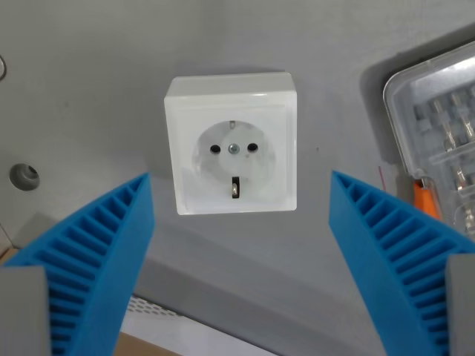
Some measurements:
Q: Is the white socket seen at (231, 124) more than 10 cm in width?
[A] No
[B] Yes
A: A
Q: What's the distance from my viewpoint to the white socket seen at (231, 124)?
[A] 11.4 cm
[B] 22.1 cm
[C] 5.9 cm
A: B
